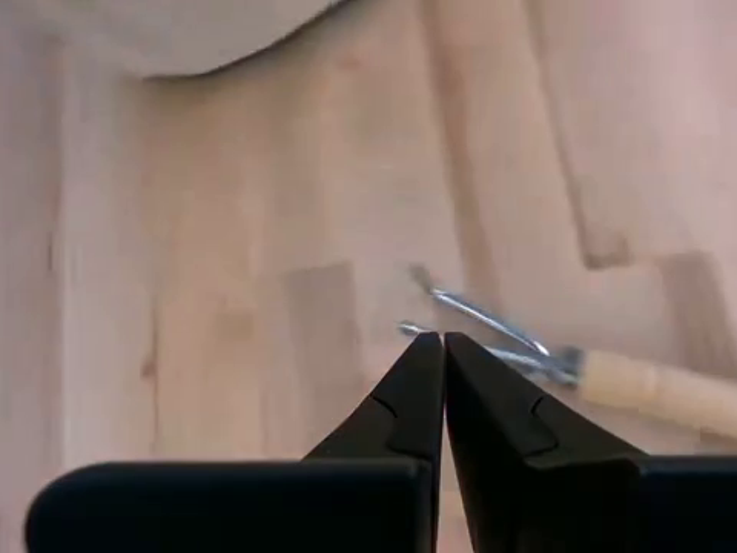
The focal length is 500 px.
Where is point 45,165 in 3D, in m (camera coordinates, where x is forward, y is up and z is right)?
(0.247, 0.053, -0.153)

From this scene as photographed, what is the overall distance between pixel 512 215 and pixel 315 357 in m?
0.093

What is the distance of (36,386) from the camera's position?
0.742 ft

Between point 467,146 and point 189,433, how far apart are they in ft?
0.522

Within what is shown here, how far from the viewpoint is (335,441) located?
0.206 feet

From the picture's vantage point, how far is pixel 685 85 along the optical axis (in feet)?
0.589

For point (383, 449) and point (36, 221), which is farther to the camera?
point (36, 221)

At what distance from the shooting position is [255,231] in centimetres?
21.3

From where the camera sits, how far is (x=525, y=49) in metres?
0.198

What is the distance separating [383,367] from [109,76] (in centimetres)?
19.3

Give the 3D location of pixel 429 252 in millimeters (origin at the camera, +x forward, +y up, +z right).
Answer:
(193, 9, 24)

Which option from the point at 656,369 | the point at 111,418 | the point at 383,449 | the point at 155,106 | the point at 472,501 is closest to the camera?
the point at 383,449

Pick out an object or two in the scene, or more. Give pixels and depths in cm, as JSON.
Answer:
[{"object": "hand rake", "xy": [651, 386], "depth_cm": 15.3}]

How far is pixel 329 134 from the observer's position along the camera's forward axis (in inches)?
8.38

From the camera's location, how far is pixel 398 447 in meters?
0.060

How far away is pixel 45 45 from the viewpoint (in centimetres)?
26.1

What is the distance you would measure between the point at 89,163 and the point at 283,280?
4.53 inches
